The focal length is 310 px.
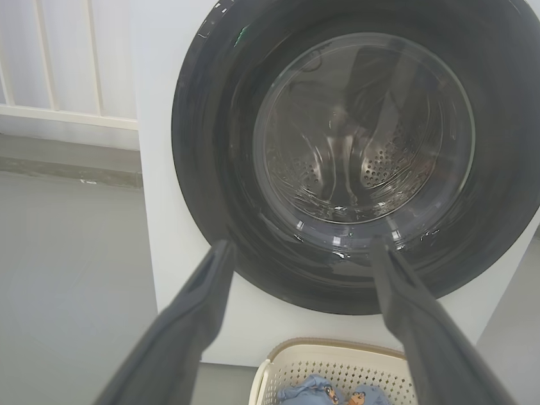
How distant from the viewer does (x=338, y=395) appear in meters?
0.490

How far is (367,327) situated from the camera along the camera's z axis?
1.764ft

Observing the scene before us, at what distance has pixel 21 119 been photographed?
1523 mm

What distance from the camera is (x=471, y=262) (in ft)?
1.368

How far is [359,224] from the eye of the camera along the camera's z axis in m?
0.496

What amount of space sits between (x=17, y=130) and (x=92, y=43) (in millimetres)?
622

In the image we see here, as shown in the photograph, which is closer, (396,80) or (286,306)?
(396,80)

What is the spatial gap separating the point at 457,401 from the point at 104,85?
60.94 inches

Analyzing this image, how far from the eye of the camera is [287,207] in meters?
0.484

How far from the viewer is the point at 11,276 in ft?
2.787

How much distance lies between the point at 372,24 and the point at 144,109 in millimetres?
294

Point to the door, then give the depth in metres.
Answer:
[369,146], 0.448 metres

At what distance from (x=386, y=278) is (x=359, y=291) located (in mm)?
414

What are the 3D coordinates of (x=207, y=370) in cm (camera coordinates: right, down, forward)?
(-12.0, 32.9, 62.0)

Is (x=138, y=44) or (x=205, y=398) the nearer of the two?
(x=138, y=44)

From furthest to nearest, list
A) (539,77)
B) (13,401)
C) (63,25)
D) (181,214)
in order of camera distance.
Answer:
1. (63,25)
2. (13,401)
3. (181,214)
4. (539,77)

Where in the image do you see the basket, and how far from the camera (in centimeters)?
[337, 358], 53.8 centimeters

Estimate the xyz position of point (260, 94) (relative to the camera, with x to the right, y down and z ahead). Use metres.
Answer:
(-0.011, -0.132, 0.401)

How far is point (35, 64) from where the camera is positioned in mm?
1333
